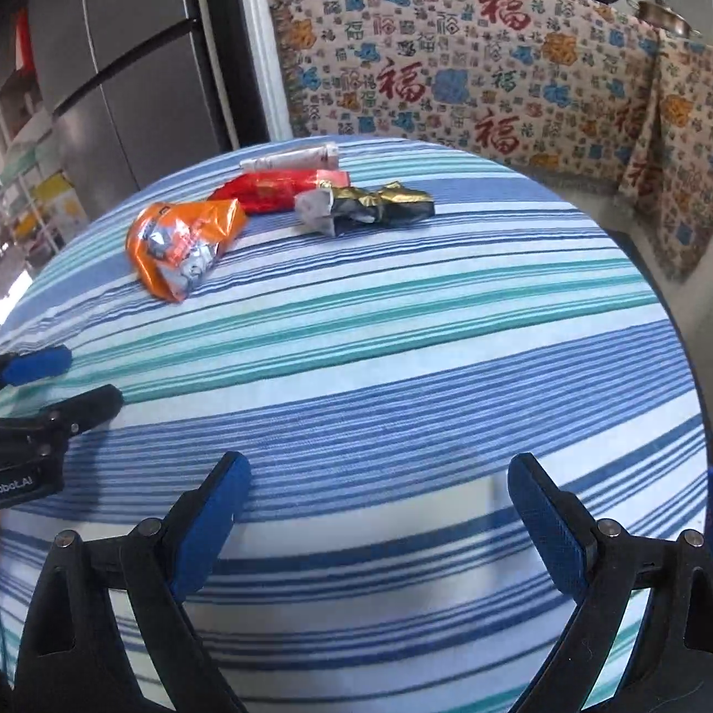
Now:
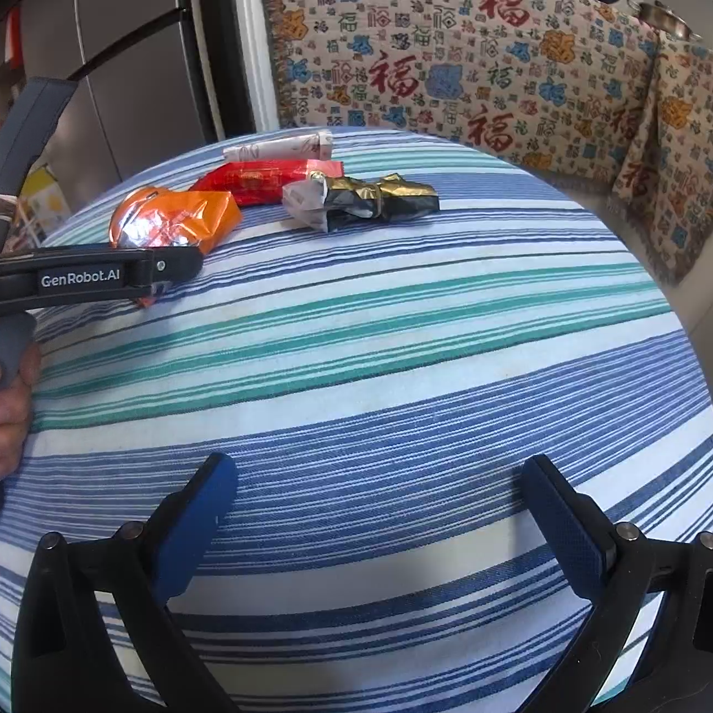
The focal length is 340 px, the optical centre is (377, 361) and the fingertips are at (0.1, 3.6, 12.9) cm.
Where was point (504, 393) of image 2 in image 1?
[485, 372]
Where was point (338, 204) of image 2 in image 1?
[343, 211]
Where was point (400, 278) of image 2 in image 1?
[398, 275]
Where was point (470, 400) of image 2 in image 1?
[454, 378]
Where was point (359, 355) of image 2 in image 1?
[359, 341]
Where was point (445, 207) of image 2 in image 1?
[442, 211]
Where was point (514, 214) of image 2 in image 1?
[507, 216]
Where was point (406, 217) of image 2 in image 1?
[405, 221]
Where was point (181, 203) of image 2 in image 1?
[199, 210]
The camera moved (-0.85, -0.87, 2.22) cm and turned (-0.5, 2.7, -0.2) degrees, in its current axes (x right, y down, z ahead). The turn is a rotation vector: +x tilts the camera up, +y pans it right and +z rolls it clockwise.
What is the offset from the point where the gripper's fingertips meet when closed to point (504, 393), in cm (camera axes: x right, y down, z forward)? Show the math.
In image 1: (485, 372)
Lens distortion: small
With the camera's turn undone = (485, 372) rotated by (0.5, -2.7, 0.2) degrees = (468, 369)
Parallax in x = 468 − 504 = -36 px
Pixels from centre = 468 − 377 = 91 px
Depth = (focal length × move right − pixels from centre × move ahead) ÷ parallax = (340 × (-0.85) − 91 × 2.22) ÷ (-36) = (-289 − 202.02) ÷ (-36) = -491.02 ÷ (-36) = 13.6 cm
Right of the camera ≈ 5.4 cm
Down from the camera ≈ 1.3 cm
Offset = (right, down, depth) − fingertips = (5.4, 1.3, 13.6) − (0.1, 3.6, 12.9) = (5.3, -2.3, 0.7) cm
Would the fingertips close on that exact spot? no
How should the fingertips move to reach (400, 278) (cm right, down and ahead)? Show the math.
In image 1: (398, 275)
Lens distortion: small
With the camera's turn undone = (398, 275) rotated by (0.5, -2.7, 0.2) degrees = (382, 272)
Parallax in x = 382 − 400 = -18 px
Pixels from centre = 382 − 377 = 5 px
Depth = (focal length × move right − pixels from centre × move ahead) ÷ parallax = (340 × (-0.85) − 5 × 2.22) ÷ (-18) = (-289 − 11.1) ÷ (-18) = -300.1 ÷ (-18) = 16.7 cm
Right of the camera = (x − centre x) × depth ÷ focal length = (400 − 377) × 16.7 ÷ 340 = 1.1 cm
Down from the camera = (y − centre y) × depth ÷ focal length = (278 − 361) × 16.7 ÷ 340 = -4.1 cm
Offset = (right, down, depth) − fingertips = (1.1, -4.1, 16.7) − (0.1, 3.6, 12.9) = (1.0, -7.7, 3.8) cm
Would the fingertips close on that exact spot? no
